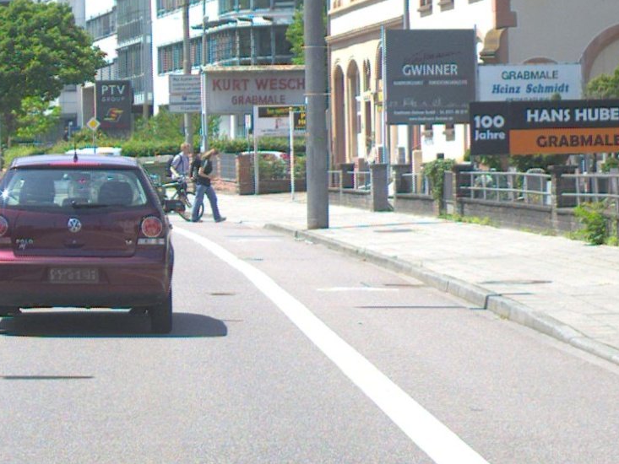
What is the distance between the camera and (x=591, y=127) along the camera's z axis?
54.4 meters

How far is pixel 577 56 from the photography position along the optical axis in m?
67.4

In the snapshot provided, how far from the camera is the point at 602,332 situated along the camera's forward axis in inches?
909

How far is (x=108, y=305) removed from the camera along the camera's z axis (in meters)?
22.7

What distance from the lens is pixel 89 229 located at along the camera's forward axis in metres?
22.8

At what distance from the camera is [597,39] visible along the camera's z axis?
6745cm

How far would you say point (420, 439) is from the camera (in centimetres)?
1491

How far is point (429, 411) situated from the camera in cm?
1652

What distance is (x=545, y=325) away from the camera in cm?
2535

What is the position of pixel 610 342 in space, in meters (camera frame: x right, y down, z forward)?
(2.29, 0.83, 22.20)
